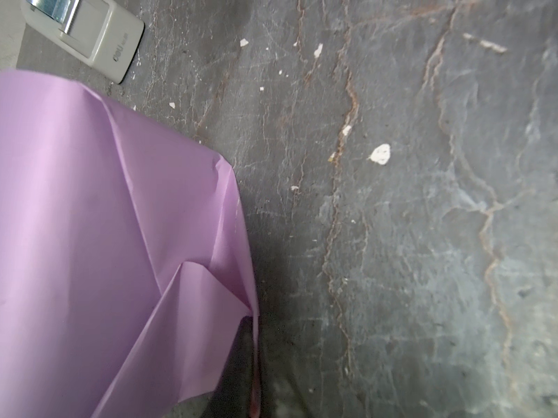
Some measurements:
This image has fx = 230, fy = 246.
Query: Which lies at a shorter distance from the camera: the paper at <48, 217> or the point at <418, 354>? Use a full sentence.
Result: Of the paper at <48, 217> and the point at <418, 354>, nearest the camera position is the paper at <48, 217>.
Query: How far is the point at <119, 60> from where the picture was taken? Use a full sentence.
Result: The point at <119, 60> is at a depth of 17.1 centimetres.
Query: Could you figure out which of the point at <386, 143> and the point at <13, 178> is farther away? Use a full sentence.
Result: Of the point at <386, 143> and the point at <13, 178>, the one sitting further away is the point at <386, 143>.
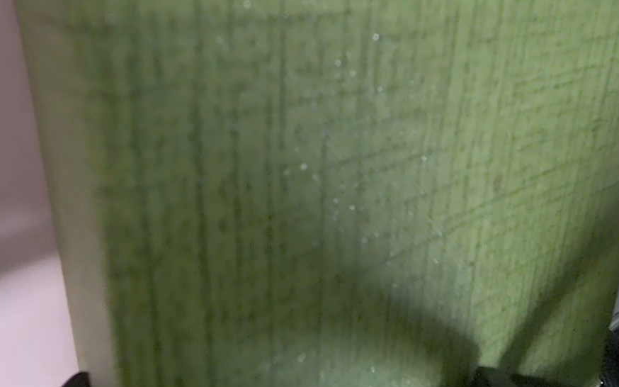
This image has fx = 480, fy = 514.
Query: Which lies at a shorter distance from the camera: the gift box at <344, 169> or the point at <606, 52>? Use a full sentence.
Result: Of the gift box at <344, 169> and the point at <606, 52>, nearest the camera position is the gift box at <344, 169>.
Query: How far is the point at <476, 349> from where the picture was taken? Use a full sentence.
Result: The point at <476, 349> is at a depth of 9.8 centimetres.
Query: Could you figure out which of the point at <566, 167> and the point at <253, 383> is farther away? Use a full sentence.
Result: Of the point at <566, 167> and the point at <253, 383>, the one sitting further away is the point at <566, 167>.
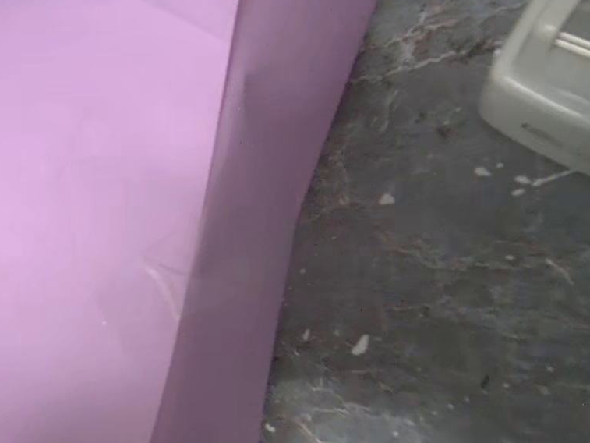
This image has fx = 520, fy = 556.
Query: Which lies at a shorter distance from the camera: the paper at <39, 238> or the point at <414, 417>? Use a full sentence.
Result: Of the paper at <39, 238> and the point at <414, 417>, nearest the camera position is the paper at <39, 238>.
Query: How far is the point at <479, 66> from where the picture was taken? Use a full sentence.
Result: The point at <479, 66> is at a depth of 19.1 centimetres.
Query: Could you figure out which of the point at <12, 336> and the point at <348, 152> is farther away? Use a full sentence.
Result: Of the point at <12, 336> and the point at <348, 152>, the one sitting further away is the point at <348, 152>.
